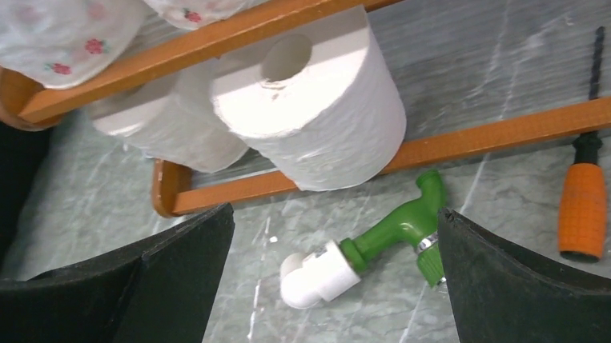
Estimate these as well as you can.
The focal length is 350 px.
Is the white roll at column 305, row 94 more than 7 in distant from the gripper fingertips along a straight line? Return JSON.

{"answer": false}

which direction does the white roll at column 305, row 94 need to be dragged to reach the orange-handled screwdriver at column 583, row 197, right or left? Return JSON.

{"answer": "right"}

